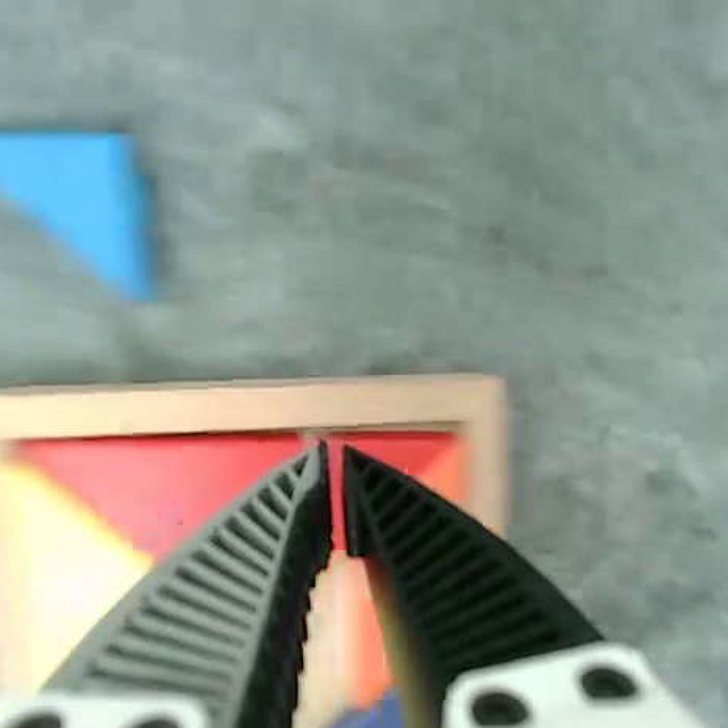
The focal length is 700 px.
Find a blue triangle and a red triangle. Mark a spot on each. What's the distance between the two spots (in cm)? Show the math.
Blue triangle: pixel (75, 180), depth ~ 14.4 cm
Red triangle: pixel (155, 485), depth ~ 15.8 cm
Difference across the image ~ 6.5 cm
Depth difference = 15.8 - 14.4 = 1.4 cm
Straight-line distance = sqrt(difference across the image**2 + depth difference**2) = sqrt(6.5**2 + 1.4**2) = 6.6 cm
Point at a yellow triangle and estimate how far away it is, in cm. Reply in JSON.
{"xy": [75, 566], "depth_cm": 16.0}
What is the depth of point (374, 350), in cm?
16.9
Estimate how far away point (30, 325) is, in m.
0.157
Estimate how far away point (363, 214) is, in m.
0.162
